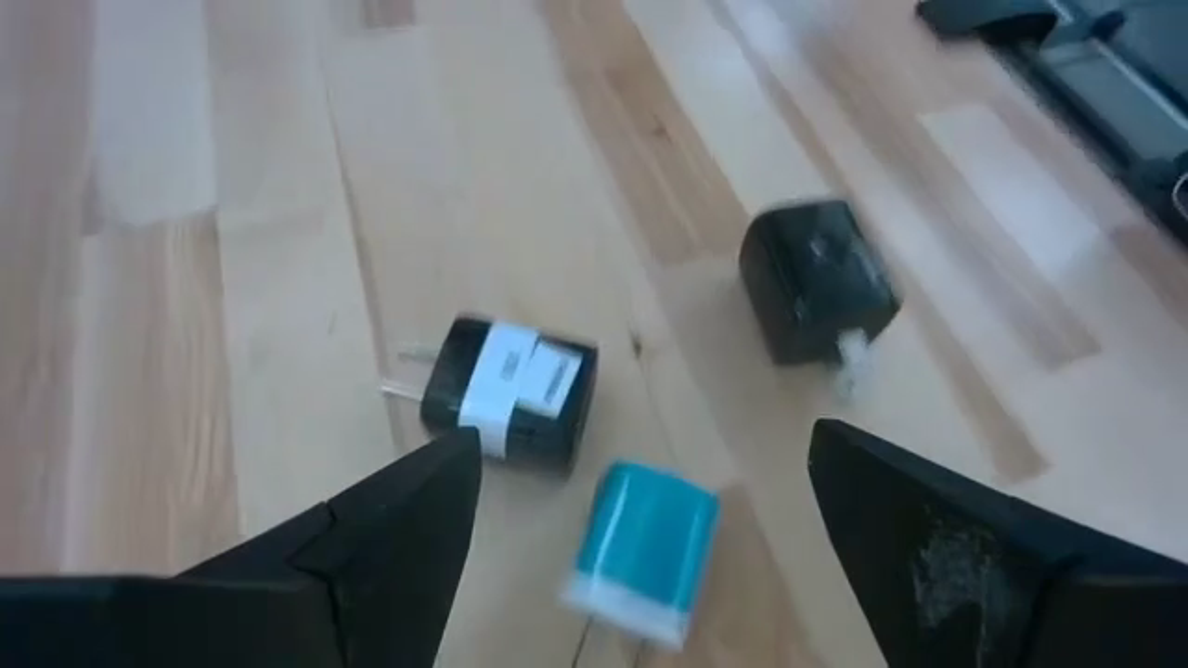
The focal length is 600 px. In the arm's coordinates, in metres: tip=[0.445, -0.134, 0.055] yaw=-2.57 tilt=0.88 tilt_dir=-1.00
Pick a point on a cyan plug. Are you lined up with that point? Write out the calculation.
Cyan plug: at (639, 544)
Where the gripper would land if it went straight down: (642, 498)
Gap right in the image ≈ -0.001 m
Gap up in the image ≈ -0.010 m
Image right, in the arm's axes = (cos(yaw), sin(yaw)) = (cos(-2.57), sin(-2.57)) = (-0.841, -0.541)
Image up, in the arm's axes = (-sin(yaw), cos(yaw)) = (0.541, -0.841)
Move = gap right × image right + gap up × image up = -0.001 × (-0.841, -0.541) + (-0.010) × (0.541, -0.841) = (-0.005, 0.009) m
Goal = tip + move = (0.445, -0.134) + (-0.005, 0.009) = (0.440, -0.125) m
Length of the move = √((-0.005)² + 0.009²) = 0.010 m
Lined up (within 0.02 m)? 0.010 < 0.02, so yes
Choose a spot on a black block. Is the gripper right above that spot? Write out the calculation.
Black block: at (815, 279)
Where the gripper would land if it went straight down: (642, 498)
Gap right in the image ≈ 0.050 m
Gap up in the image ≈ 0.059 m
Image right, in the arm's axes = (cos(yaw), sin(yaw)) = (cos(-2.57), sin(-2.57)) = (-0.841, -0.541)
Image up, in the arm's axes = (-sin(yaw), cos(yaw)) = (0.541, -0.841)
Move = gap right × image right + gap up × image up = 0.050 × (-0.841, -0.541) + 0.059 × (0.541, -0.841) = (-0.010, -0.077) m
Goal = tip + move = (0.445, -0.134) + (-0.010, -0.077) = (0.435, -0.211) m
Length of the move = √((-0.010)² + (-0.077)²) = 0.078 m
Lined up (within 0.02 m)? 0.078 ≥ 0.02, so no
